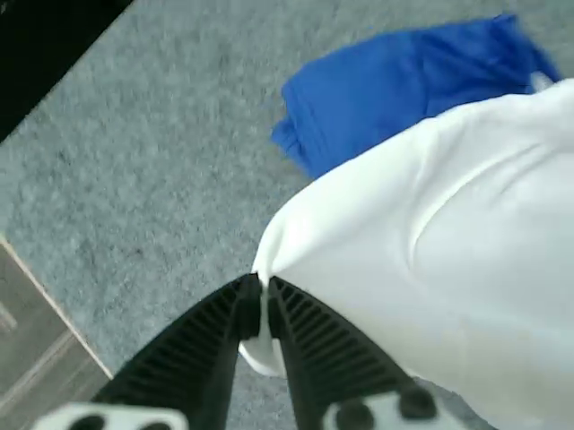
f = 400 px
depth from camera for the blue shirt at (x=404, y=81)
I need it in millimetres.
265 mm
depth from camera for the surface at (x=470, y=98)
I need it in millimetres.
262 mm
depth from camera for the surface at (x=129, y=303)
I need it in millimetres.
304 mm
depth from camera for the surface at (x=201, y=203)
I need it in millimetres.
306 mm
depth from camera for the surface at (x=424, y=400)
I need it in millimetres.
75 mm
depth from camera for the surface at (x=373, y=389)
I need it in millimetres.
83 mm
